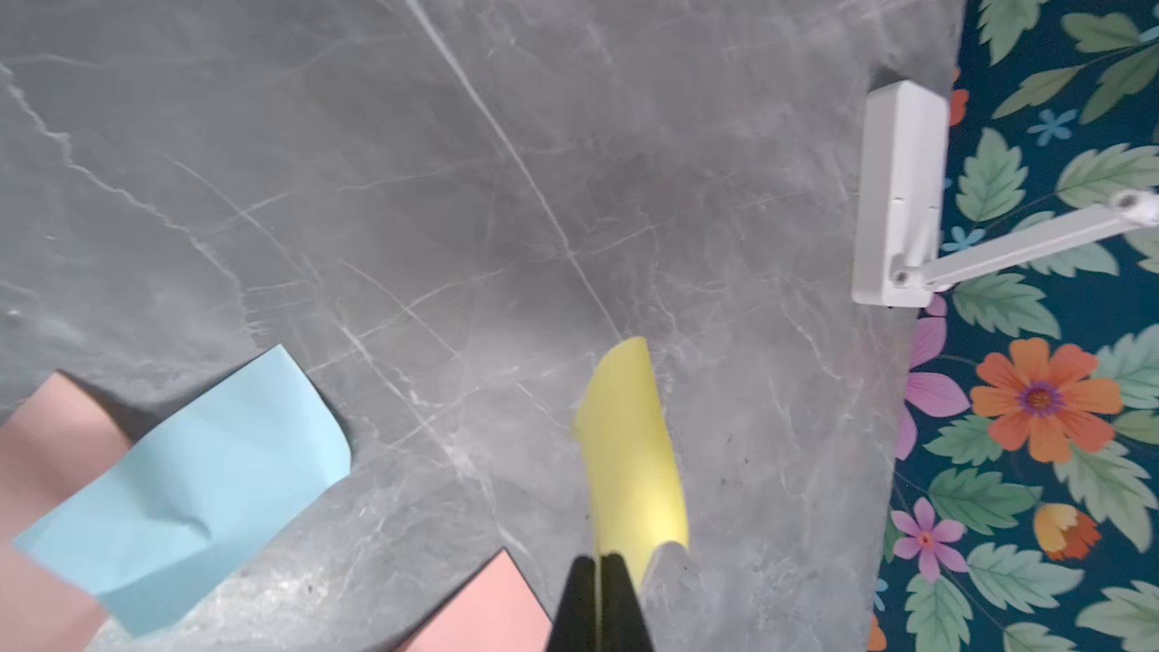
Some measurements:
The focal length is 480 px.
Let's figure out how wide the blue page @ <147, 539> is. A rough figure will do. Reply in plain English.
About 5 cm, judging by the image.

The blue page @ <147, 539> — depth? A rough figure will do. Reply in plain English.
Roughly 14 cm from the viewpoint.

